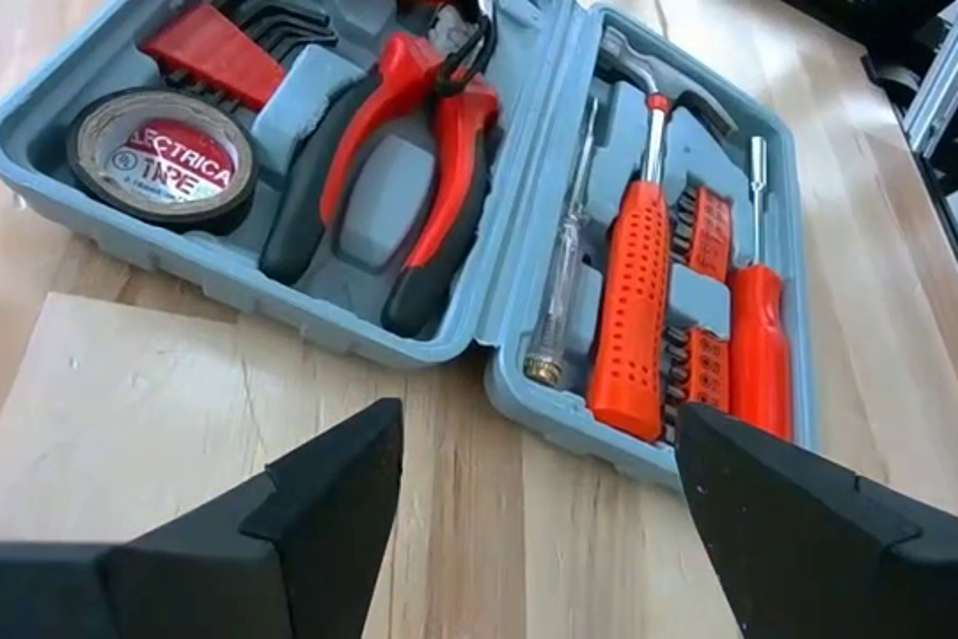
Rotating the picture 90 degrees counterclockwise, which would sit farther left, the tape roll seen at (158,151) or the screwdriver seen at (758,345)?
the tape roll
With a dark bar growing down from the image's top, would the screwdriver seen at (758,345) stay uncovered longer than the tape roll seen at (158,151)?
yes
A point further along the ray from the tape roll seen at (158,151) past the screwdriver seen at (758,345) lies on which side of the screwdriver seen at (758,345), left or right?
right
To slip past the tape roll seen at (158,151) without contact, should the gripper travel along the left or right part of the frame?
right
